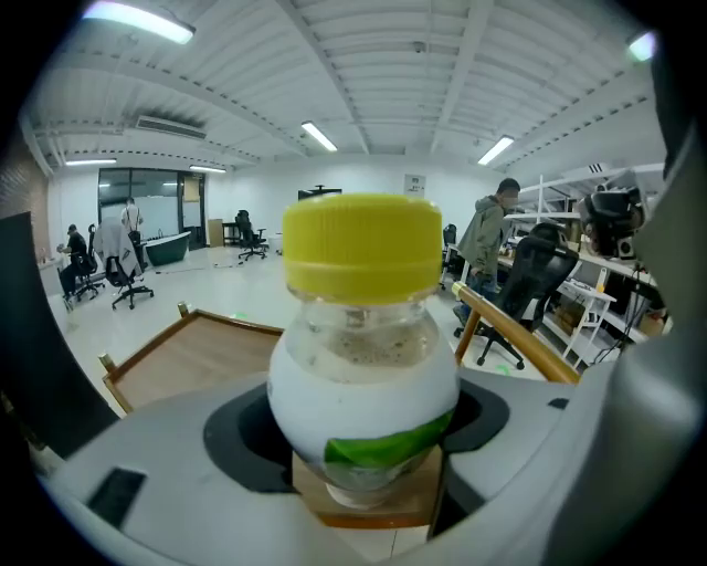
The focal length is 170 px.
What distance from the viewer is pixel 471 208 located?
345.8 centimetres

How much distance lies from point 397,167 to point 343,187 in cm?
143.2

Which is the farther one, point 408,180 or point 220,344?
point 408,180

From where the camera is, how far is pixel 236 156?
11.015 feet

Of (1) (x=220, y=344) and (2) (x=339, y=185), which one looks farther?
(2) (x=339, y=185)

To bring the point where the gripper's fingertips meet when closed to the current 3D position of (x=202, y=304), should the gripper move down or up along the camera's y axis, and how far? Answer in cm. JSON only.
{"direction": "down", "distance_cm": 25.0}

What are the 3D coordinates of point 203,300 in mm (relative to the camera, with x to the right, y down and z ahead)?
(-1933, 263, 1676)

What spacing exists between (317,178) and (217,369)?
4719 mm

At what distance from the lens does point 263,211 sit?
429.1cm

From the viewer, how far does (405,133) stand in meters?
2.752

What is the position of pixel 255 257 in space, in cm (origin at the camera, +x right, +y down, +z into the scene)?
(-235.6, -52.8, 355.4)

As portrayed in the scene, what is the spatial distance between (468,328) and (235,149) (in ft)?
18.978

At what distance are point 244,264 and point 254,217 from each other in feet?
7.196

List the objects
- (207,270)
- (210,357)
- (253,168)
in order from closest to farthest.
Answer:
(210,357) < (207,270) < (253,168)

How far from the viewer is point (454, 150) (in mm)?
3060

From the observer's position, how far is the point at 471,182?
10.898 ft

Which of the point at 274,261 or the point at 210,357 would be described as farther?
the point at 274,261

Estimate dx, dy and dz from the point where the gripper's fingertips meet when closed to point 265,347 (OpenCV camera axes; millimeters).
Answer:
(-191, 85, 190)

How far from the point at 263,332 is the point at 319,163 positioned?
4823mm

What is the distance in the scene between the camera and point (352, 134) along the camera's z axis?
2.936 m

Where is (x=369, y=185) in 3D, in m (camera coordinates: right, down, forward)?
(0.329, -2.321, 3.771)

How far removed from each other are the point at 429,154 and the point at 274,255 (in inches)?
178.79

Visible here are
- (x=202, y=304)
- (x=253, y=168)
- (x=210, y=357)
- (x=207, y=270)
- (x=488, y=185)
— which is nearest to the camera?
(x=210, y=357)

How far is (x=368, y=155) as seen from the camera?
363.8cm

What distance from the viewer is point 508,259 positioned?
2.083m

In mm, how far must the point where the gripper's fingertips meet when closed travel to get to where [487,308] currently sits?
271

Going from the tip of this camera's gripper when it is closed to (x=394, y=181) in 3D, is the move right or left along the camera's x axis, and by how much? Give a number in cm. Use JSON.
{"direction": "right", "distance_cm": 93.3}
